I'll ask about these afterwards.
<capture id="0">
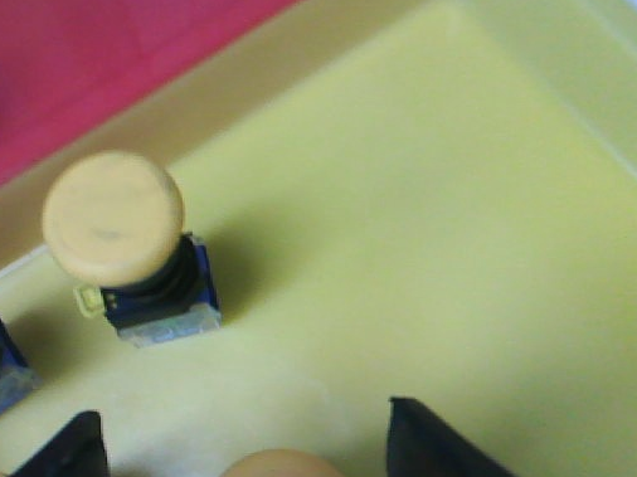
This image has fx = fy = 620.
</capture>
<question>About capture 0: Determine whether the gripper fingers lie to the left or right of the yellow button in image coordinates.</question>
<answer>right</answer>
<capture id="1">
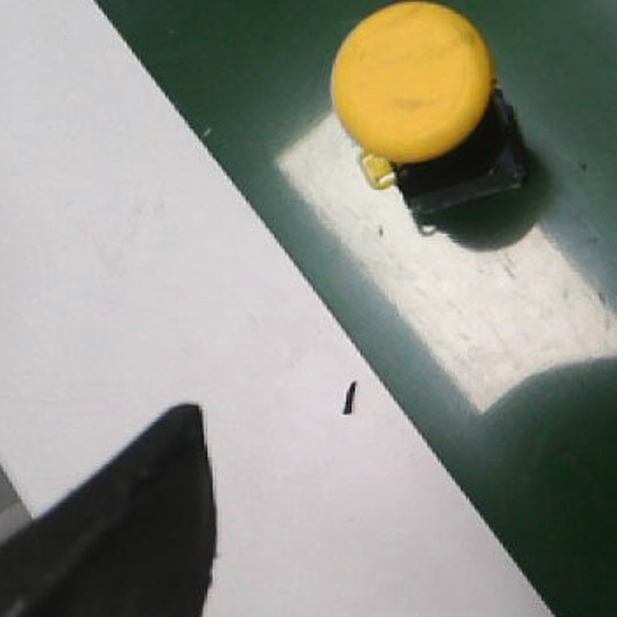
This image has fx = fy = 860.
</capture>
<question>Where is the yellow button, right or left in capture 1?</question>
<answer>right</answer>
